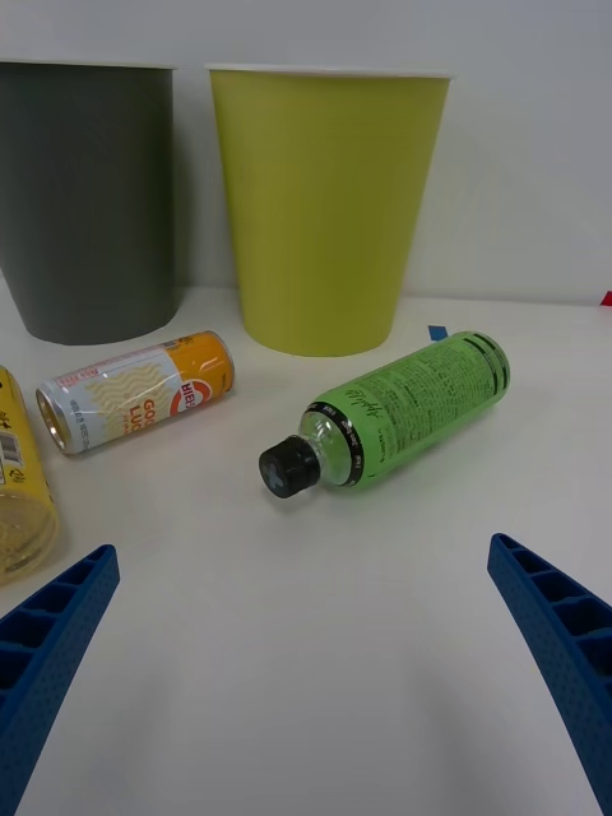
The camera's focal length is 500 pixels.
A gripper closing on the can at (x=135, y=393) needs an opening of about 5.3 cm.
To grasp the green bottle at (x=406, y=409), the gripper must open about 6.0 cm.
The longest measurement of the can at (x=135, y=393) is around 13.7 cm.
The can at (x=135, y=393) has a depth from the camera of 34.4 cm.
